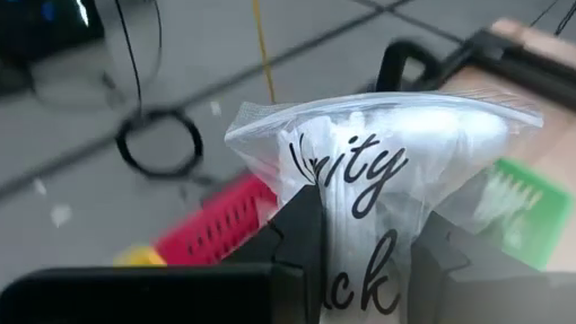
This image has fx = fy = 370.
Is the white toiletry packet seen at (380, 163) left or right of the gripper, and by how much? 6mm right, approximately.
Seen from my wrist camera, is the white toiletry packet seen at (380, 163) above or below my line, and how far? Roughly 16mm up.
